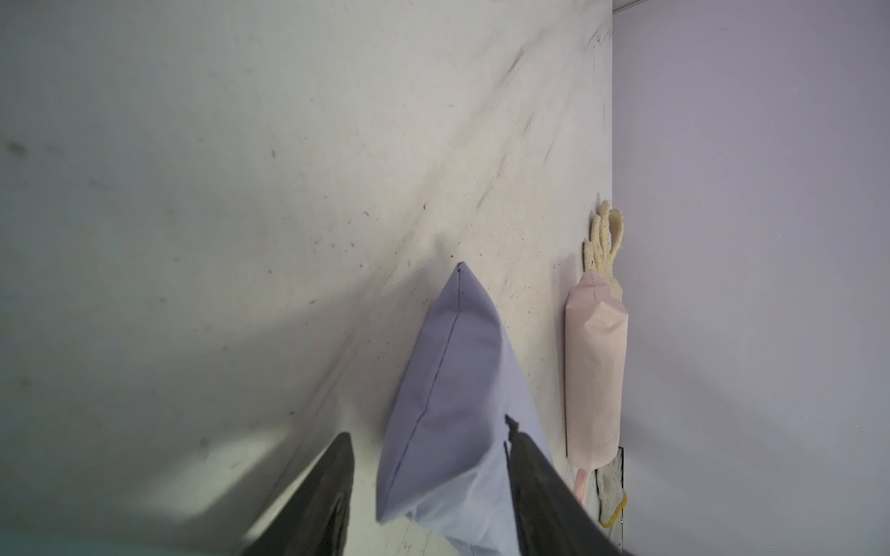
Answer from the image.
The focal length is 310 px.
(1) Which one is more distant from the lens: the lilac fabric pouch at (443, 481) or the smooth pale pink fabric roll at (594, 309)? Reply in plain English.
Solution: The smooth pale pink fabric roll, I'd say.
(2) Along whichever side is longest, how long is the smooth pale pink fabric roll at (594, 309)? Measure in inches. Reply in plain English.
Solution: Maybe 7.2 inches.
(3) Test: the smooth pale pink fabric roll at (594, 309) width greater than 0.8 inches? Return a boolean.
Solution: True
